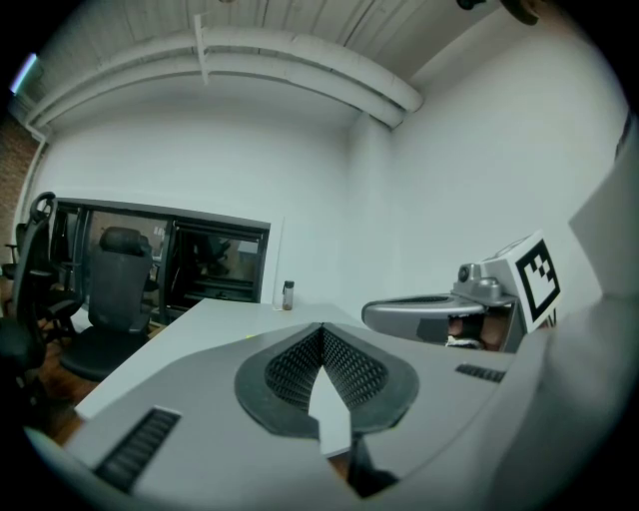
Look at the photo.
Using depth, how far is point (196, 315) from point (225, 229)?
32.4 inches

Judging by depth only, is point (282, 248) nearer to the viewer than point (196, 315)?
no

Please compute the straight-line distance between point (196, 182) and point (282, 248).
33.5 inches

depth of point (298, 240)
45.7 inches

